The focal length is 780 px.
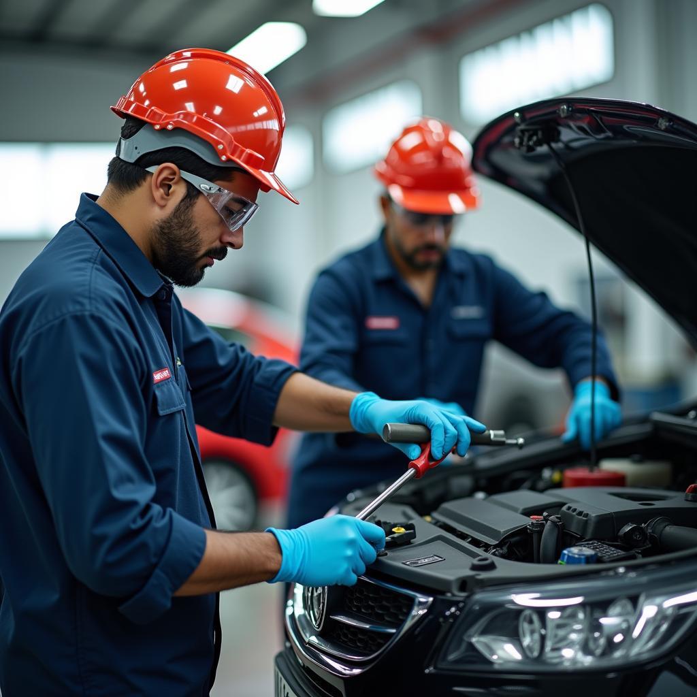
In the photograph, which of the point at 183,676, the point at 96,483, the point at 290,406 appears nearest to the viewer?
the point at 96,483

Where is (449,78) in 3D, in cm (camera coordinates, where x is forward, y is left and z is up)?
(909, -118, 314)

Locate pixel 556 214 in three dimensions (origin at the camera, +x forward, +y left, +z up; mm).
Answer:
(2375, -632, 407)

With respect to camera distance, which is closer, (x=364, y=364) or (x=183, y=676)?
(x=183, y=676)

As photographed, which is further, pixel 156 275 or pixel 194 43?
pixel 194 43

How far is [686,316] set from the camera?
228cm

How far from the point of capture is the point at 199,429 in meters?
4.75

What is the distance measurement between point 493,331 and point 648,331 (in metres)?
4.57

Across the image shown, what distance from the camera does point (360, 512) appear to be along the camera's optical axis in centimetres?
168

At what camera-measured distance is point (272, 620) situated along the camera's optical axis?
3.69 m

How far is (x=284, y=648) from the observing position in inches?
68.7

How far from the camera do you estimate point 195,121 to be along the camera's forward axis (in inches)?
55.6

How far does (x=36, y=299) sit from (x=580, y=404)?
5.29 ft

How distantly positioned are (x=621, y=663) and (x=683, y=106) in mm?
6256

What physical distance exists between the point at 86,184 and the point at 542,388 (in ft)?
24.2

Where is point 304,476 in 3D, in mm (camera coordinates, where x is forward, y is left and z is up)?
(2574, 145, -420)

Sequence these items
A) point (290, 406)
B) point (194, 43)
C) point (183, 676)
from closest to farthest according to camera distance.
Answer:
point (183, 676) < point (290, 406) < point (194, 43)

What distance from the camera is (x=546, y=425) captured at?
5945 mm

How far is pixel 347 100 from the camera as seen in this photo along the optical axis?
37.5 ft

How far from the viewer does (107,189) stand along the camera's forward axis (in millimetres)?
1456

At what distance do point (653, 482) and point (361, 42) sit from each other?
956 centimetres

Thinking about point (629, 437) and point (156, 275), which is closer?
point (156, 275)

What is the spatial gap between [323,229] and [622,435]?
34.6 ft
